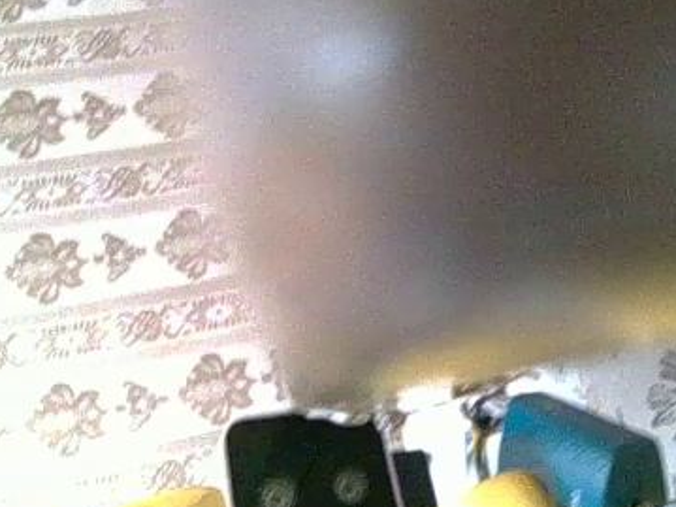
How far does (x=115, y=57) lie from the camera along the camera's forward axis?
765 mm

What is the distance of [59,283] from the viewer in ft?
2.405

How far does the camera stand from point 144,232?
29.29 inches

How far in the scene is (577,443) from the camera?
0.091 meters

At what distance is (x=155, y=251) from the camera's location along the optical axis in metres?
0.742

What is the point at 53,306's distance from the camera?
73.0 centimetres

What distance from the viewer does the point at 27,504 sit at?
0.705 meters

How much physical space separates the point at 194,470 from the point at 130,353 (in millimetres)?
125

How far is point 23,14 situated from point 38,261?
0.807 feet

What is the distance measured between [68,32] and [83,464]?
41.5 centimetres

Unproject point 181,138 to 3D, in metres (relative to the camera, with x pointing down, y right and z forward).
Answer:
(-0.115, -0.153, 0.758)

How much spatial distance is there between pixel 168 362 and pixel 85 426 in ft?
0.298

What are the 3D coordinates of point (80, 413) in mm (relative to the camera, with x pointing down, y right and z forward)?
(146, -234, 718)

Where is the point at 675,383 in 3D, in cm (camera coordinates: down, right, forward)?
(3.0, 7.7, 16.1)

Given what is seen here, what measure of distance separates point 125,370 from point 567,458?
0.678 metres

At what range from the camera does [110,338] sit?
0.729m

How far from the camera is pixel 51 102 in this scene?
0.756 meters

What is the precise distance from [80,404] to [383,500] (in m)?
0.592
